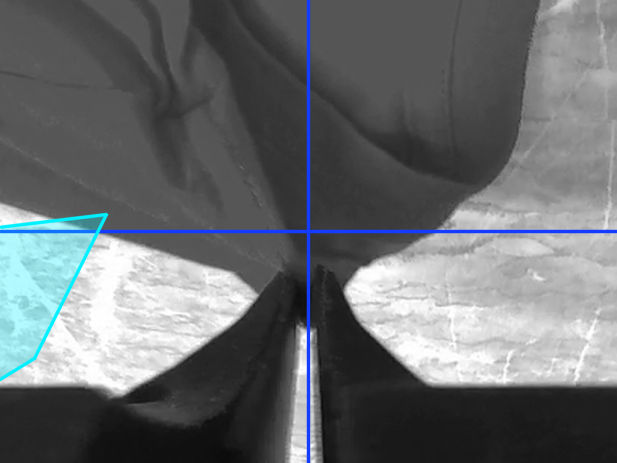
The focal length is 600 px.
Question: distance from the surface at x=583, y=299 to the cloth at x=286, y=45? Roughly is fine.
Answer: Straight line: 11 centimeters.

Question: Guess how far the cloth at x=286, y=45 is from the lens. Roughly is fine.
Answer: I'd say 13 centimeters.

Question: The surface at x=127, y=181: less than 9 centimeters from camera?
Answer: No.

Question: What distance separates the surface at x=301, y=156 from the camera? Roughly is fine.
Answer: Approximately 15 centimeters.

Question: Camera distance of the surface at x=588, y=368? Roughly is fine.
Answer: Depth: 20 centimeters.

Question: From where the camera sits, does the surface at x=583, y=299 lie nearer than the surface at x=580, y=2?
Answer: No.

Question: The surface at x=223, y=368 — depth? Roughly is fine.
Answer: Estimated at 9 centimeters.

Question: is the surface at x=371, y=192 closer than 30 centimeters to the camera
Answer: Yes.

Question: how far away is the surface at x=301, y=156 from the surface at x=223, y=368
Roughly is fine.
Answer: That's roughly 8 centimeters.

